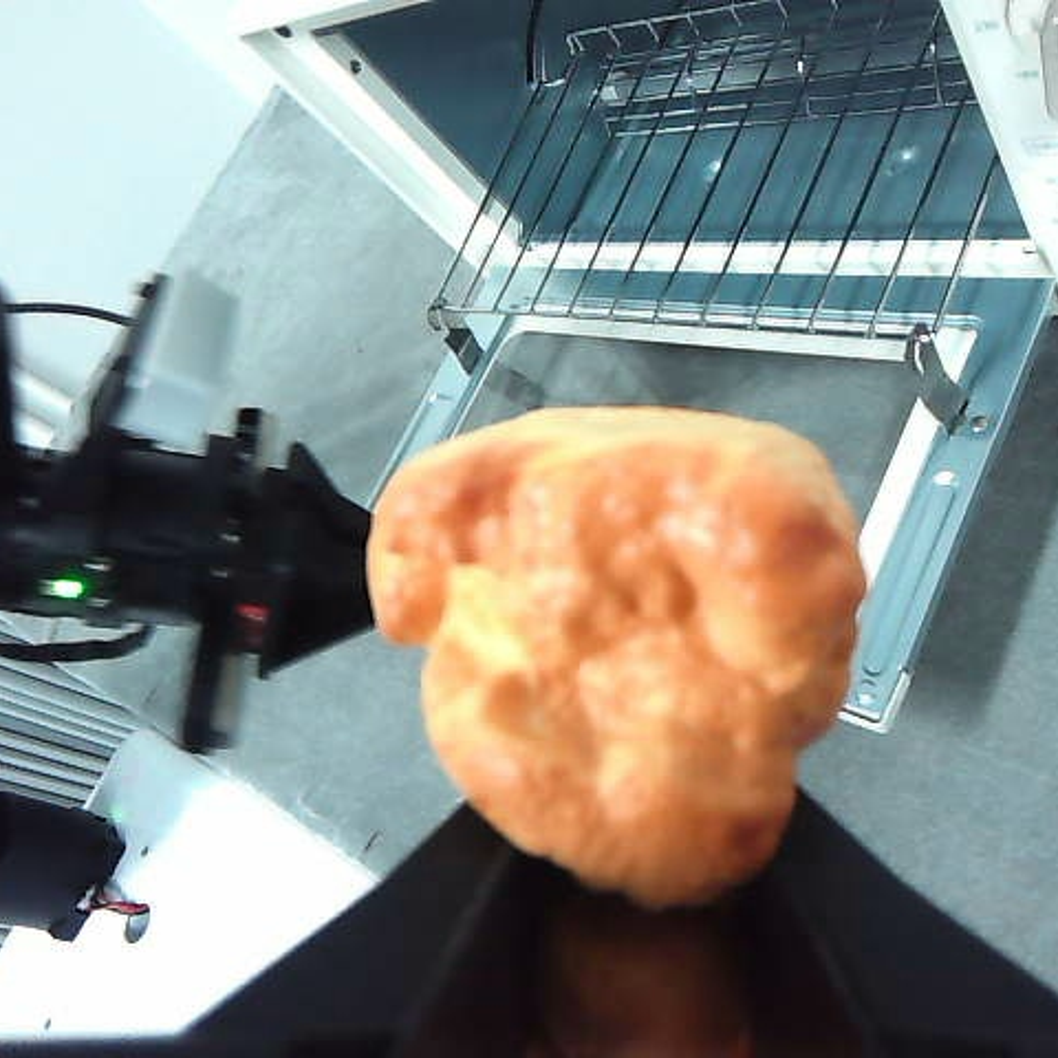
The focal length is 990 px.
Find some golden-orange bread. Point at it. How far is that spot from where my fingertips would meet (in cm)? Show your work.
Where the fingertips would meet: pixel (640, 764), depth ≈ 12.3 cm
Golden-orange bread: pixel (627, 583), depth ≈ 7.9 cm
Forward = object depth - fingertip depth = 7.9 - 12.3 = -4.4 cm
Right of the fingertips ≈ -0.1 cm
Down from the fingertips ≈ -2.5 cm
Straight-line distance = sqrt(forward^2 + right^2 + down^2) = sqrt((-4.4)^2 + (-0.1)^2 + (-2.5)^2) = 5.1 cm
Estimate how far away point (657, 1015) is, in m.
0.08
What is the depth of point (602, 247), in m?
0.48
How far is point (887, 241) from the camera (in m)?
0.39
